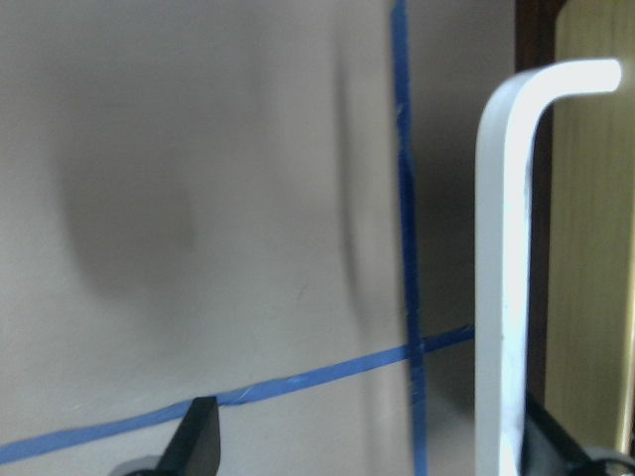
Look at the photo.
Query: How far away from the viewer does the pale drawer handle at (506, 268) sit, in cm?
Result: 13.7 cm or so.
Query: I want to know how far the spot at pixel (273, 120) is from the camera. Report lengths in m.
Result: 0.236 m, roughly.
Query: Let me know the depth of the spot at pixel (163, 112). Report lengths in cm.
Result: Maybe 21.4 cm.
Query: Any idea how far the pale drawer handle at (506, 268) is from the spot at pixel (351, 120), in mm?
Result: The distance is about 142 mm.
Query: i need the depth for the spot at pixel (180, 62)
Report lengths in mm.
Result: 212 mm or so.
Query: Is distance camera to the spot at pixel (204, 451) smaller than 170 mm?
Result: yes
